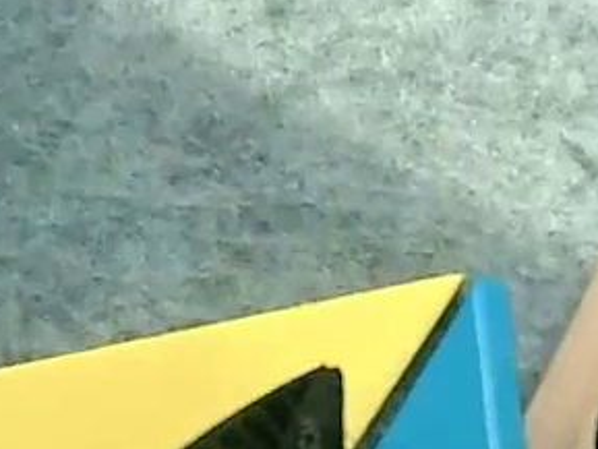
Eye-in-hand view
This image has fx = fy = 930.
The distance between the camera and the small blue triangle located at (464, 437) comes out to 13.5 cm.
The distance between the camera and the big yellow triangle located at (145, 394) comes out to 15.0 cm.
The distance between the camera and the spot at (1, 294) comes out to 16.7 cm.
The distance between the camera and the spot at (483, 296) comes out to 13.9 cm.
The distance between the camera and the spot at (419, 112) comes out to 15.4 cm.
The distance between the camera and the spot at (238, 282) comes out to 15.8 cm.
